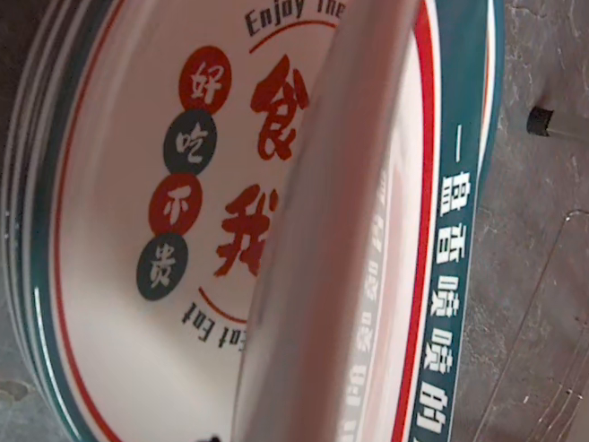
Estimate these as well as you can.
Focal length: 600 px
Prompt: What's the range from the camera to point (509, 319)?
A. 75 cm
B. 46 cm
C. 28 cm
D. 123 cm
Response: B. 46 cm

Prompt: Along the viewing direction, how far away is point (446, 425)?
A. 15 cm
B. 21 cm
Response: B. 21 cm

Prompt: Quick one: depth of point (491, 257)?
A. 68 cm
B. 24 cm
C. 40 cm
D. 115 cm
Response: C. 40 cm

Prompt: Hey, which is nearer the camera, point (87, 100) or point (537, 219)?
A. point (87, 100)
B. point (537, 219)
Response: A. point (87, 100)

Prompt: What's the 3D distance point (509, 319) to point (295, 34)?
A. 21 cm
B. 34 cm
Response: B. 34 cm

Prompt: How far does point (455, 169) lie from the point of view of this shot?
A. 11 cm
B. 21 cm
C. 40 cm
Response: B. 21 cm

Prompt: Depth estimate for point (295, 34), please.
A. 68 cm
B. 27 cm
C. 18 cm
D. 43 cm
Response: C. 18 cm

